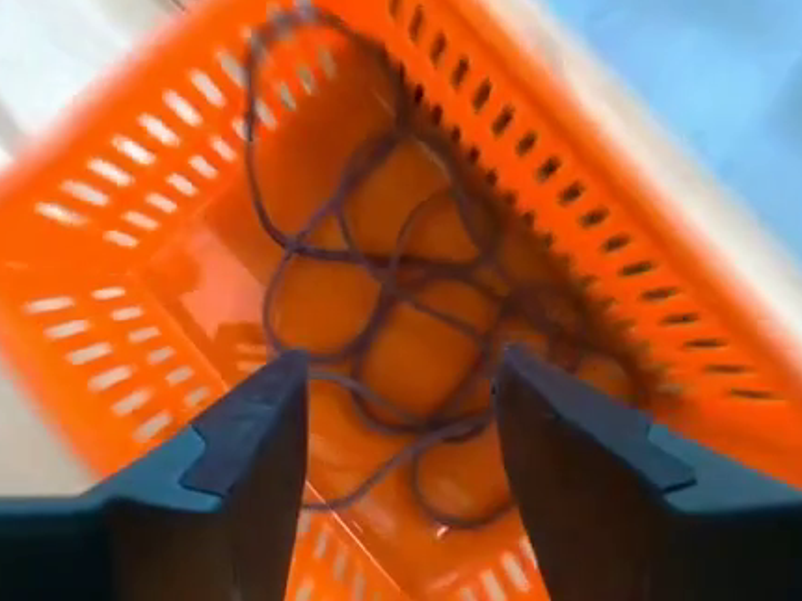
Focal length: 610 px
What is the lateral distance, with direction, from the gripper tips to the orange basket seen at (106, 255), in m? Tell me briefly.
Laterally, the orange basket seen at (106, 255) lies away from the gripper tips by 0.072m left.
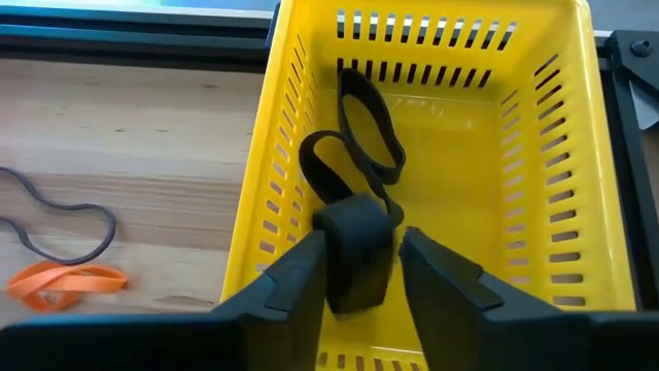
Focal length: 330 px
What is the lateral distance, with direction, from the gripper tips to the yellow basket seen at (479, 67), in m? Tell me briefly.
Laterally, the yellow basket seen at (479, 67) lies away from the gripper tips by 0.056m right.
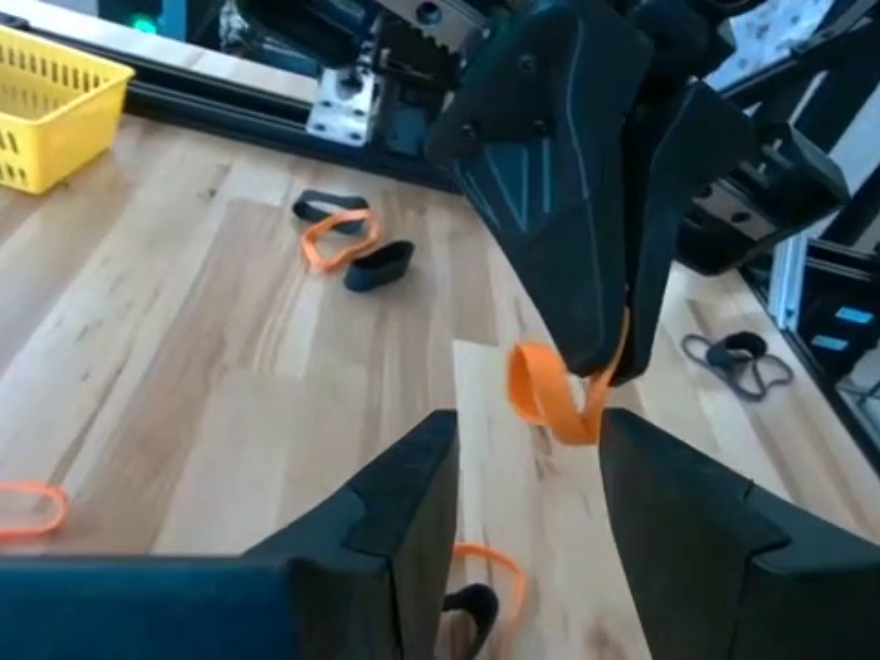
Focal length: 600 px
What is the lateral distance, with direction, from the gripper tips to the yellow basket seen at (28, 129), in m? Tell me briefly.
Laterally, the yellow basket seen at (28, 129) lies away from the gripper tips by 0.271m left.
